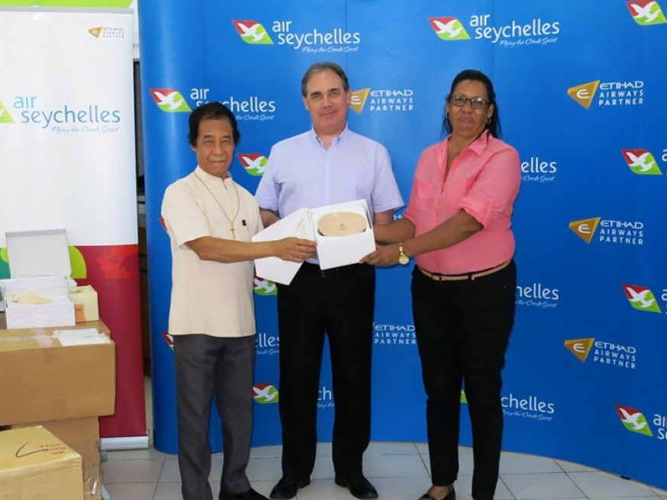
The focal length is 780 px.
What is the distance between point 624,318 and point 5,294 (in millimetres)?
2655

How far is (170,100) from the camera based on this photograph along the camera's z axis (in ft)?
11.2

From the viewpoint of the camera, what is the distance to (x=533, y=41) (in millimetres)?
3508

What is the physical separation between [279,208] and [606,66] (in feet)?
4.93

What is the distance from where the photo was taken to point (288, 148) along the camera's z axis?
310 cm

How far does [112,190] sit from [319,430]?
1541 millimetres

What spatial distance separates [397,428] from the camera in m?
3.88

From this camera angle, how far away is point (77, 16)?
134 inches

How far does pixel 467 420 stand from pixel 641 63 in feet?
5.86

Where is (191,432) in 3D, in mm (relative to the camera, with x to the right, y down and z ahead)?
(-527, 677, 2855)

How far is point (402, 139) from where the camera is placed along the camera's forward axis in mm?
3684

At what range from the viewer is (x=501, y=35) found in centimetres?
355

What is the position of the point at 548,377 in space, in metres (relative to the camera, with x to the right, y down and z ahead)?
(0.99, 0.59, 3.72)

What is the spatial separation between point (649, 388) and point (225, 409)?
181 centimetres

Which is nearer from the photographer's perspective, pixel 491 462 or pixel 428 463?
pixel 491 462

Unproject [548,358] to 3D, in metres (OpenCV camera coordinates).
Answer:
(0.99, 0.50, 3.71)

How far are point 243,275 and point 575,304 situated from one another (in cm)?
163

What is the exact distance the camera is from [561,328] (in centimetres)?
365

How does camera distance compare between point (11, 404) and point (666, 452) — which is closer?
point (11, 404)

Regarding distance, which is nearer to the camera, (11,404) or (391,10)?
(11,404)

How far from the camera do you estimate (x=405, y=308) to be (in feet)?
12.4
